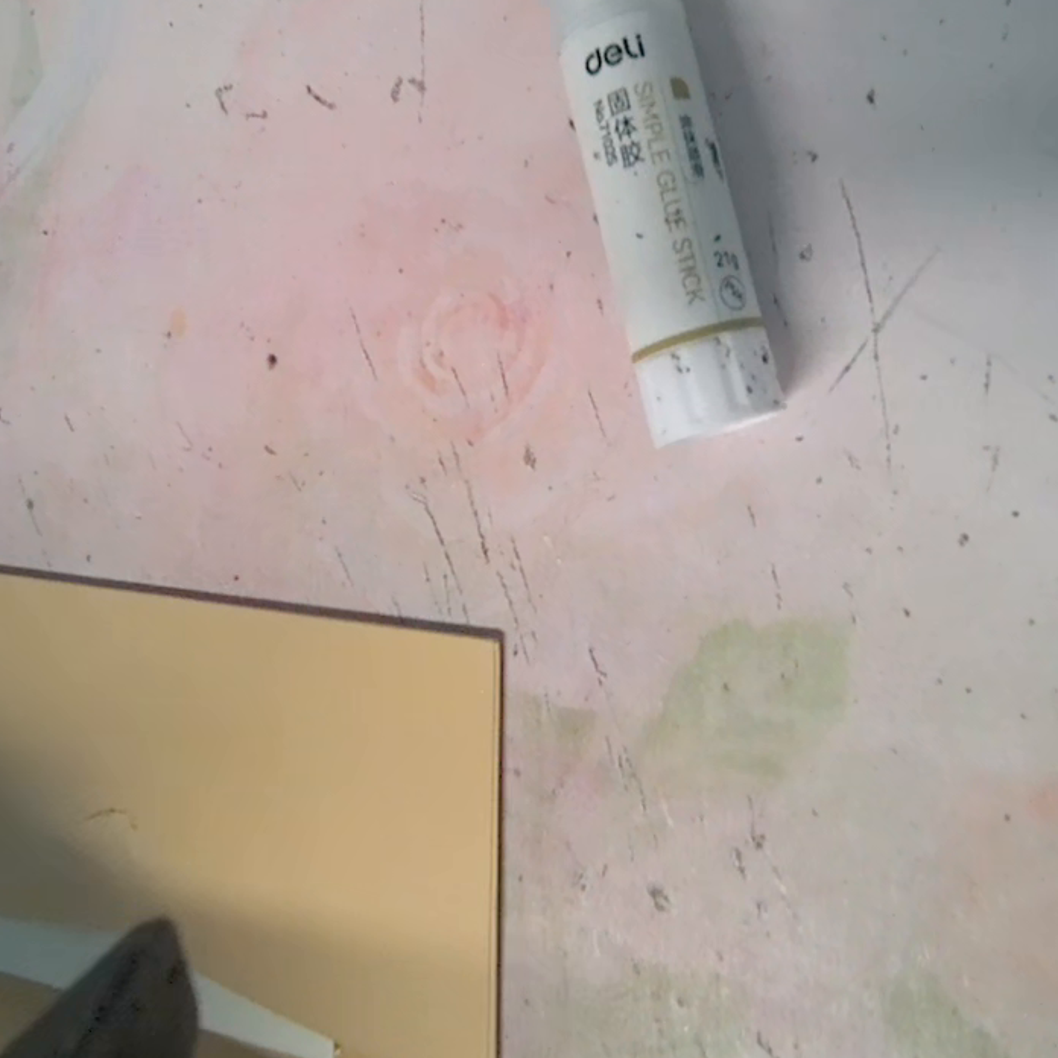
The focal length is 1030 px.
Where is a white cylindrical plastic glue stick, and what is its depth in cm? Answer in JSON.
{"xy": [657, 134], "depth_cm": 18.2}
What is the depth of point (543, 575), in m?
0.220
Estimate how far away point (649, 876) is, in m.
0.210
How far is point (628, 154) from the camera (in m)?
0.183
